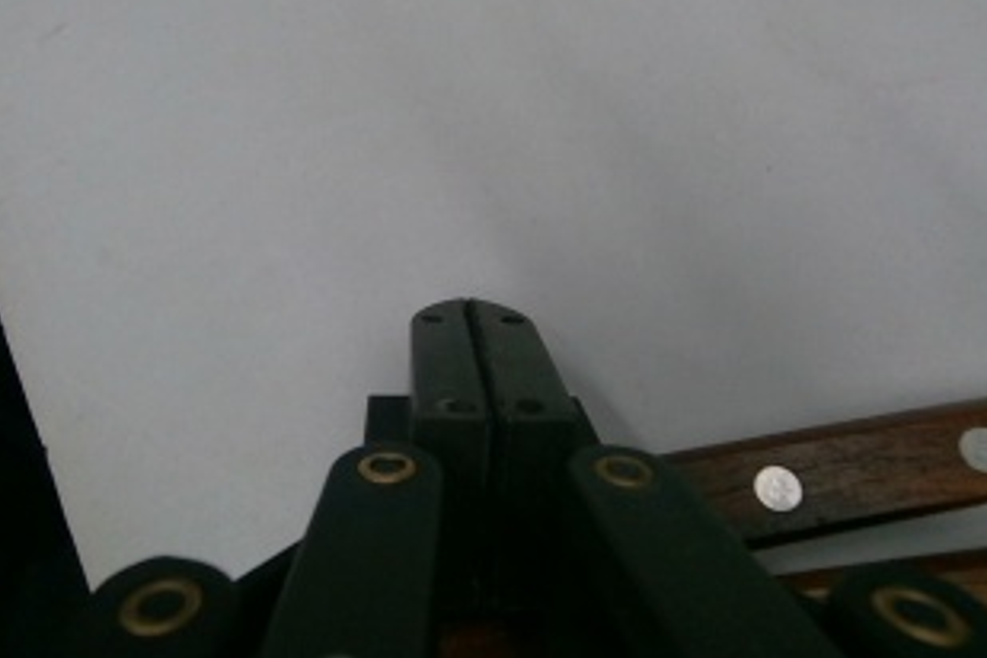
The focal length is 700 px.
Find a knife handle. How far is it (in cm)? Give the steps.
Position in the image: (835, 477)
Endpoints: (867, 418), (885, 519)
Size in pixels = √((885 - 867)² + (519 - 418)²) = 103 px
True size ≈ 1.3 cm
Depth = focal length × true size / size in pixels = 700 × 1.3 / 103 = 8.8 cm
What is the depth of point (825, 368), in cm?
10.3
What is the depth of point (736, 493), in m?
0.09
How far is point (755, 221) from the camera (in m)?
0.11
